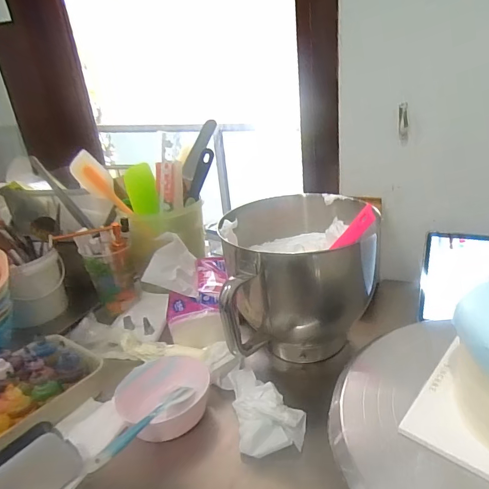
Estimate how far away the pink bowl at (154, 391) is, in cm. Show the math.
Edges: (113, 397), (208, 397)
Real size ≈ 12.5 cm
Apparent size = 208 - 113 = 95 px
Focal length ≈ 380 px
Depth = focal length · real size / apparent size = 380 · 12.5 / 95 = 50.0 cm
